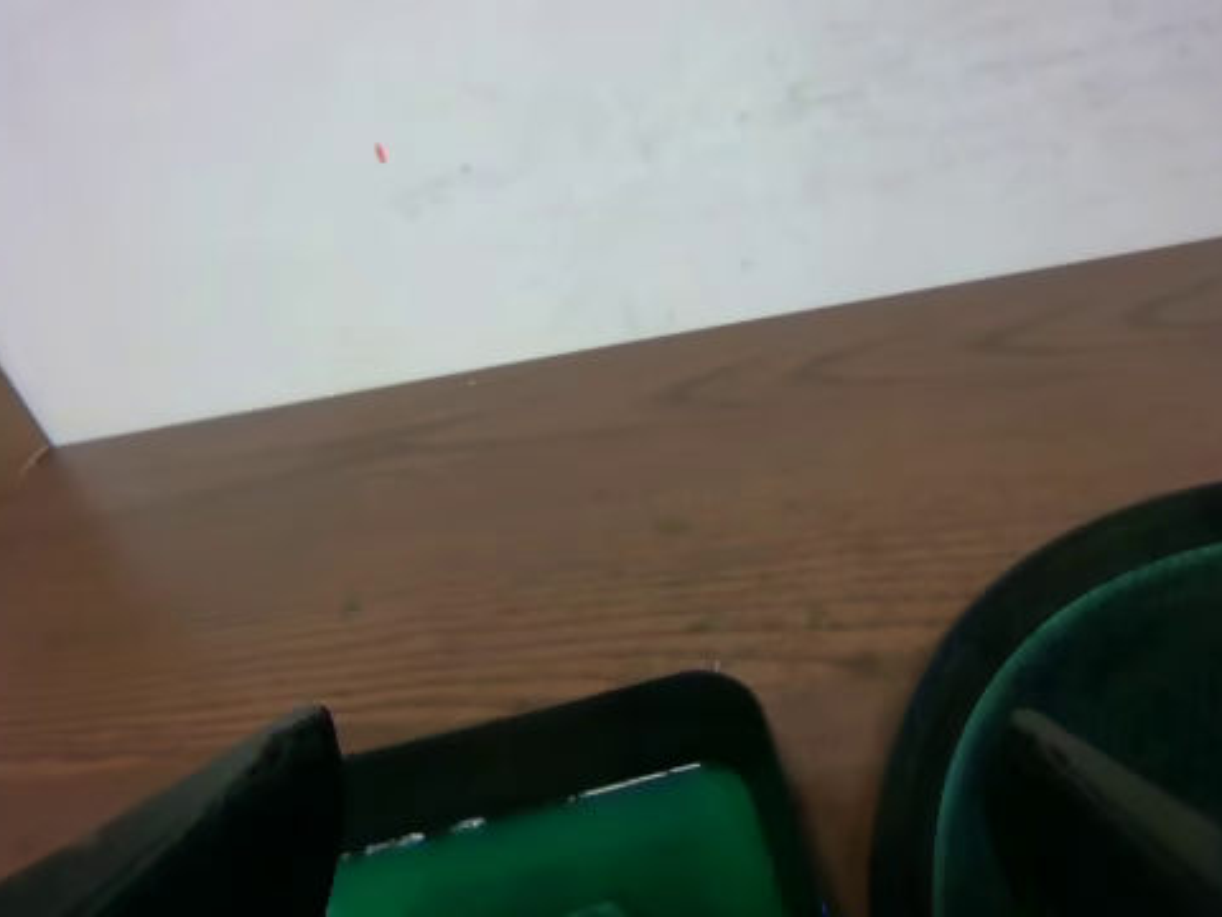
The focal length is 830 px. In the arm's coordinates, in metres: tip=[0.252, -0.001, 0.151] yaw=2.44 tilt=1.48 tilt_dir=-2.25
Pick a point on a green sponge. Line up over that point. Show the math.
Green sponge: pixel (571, 854)
Where the gripper would land: below the image
Gap right in the image ≈ -0.063 m
Gap up in the image ≈ 0.100 m
Image right, in the arm's axes = (cos(yaw), sin(yaw)) = (cos(2.44), sin(2.44)) = (-0.764, 0.645)
Image up, in the arm's axes = (-sin(yaw), cos(yaw)) = (-0.645, -0.764)
Move = gap right × image right + gap up × image up = -0.063 × (-0.764, 0.645) + 0.100 × (-0.645, -0.764) = (-0.016, -0.117) m
Target = tip + move = (0.252, -0.001) + (-0.016, -0.117) = (0.236, -0.118) m
Length of the move = √((-0.016)² + (-0.117)²) = 0.118 m
Lined up before the move (within 0.02 m)? 0.118 ≥ 0.02, so no
